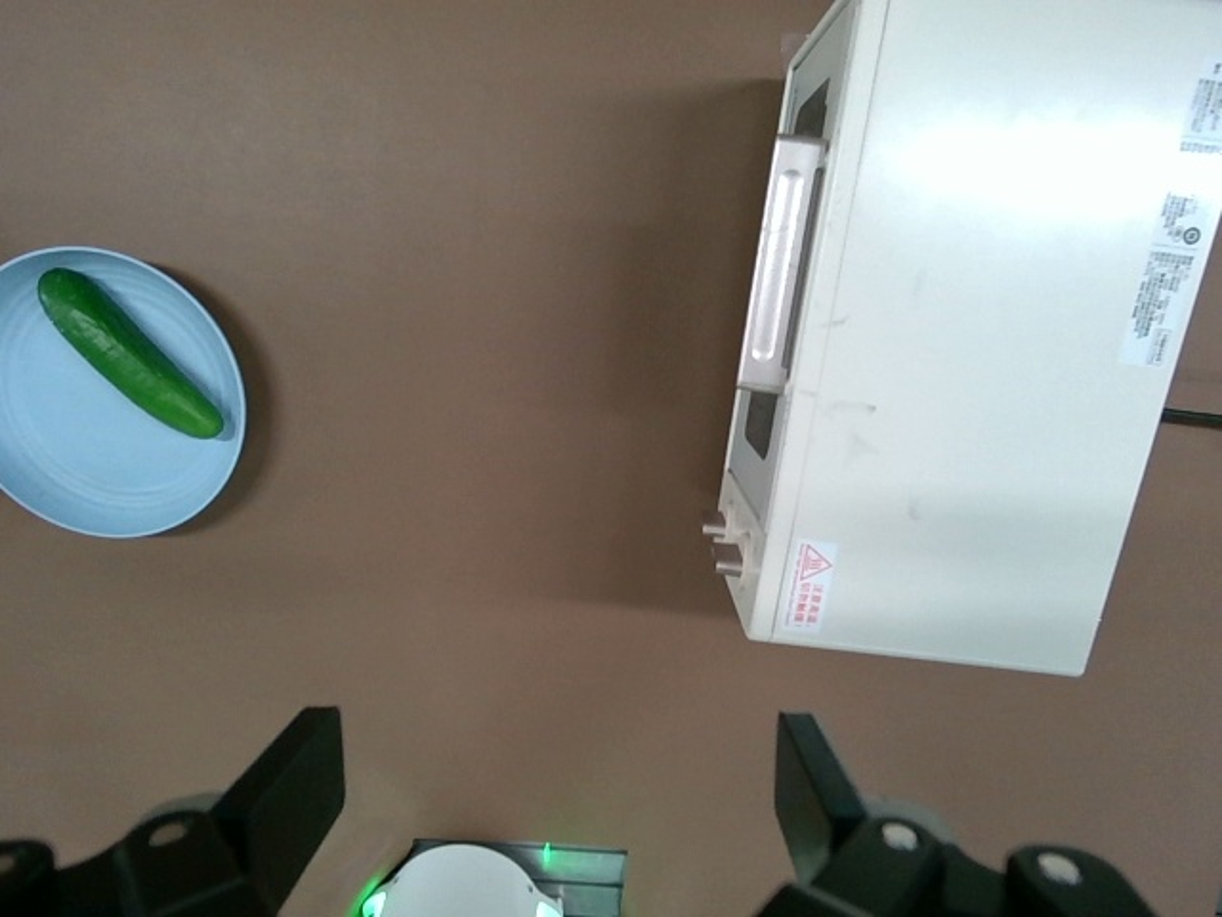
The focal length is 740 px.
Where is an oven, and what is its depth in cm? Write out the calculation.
Location: (976, 325)
Edges: (753, 277), (1179, 355)
Span in pixels = sqrt((1179 - 753)**2 + (355 - 277)**2) = 433 px
Physical span ~ 22.8 cm
Distance = focal length * physical span / span in pixels = 740 * 22.8 / 433 = 39.0 cm
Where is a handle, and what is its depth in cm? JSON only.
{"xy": [774, 270], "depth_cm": 39.0}
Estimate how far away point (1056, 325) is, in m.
0.380
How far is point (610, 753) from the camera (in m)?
0.670
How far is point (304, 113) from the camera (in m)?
0.544
